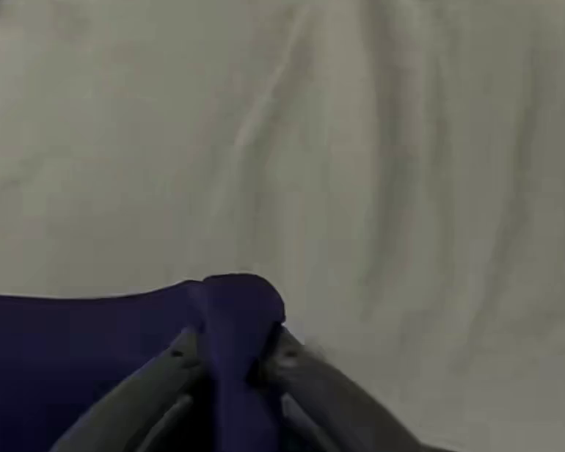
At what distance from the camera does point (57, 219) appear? approximately 172 mm
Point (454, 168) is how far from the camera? approximately 164 mm
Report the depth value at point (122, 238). approximately 166 mm
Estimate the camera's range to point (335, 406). approximately 80 mm
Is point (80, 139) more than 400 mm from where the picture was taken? nope
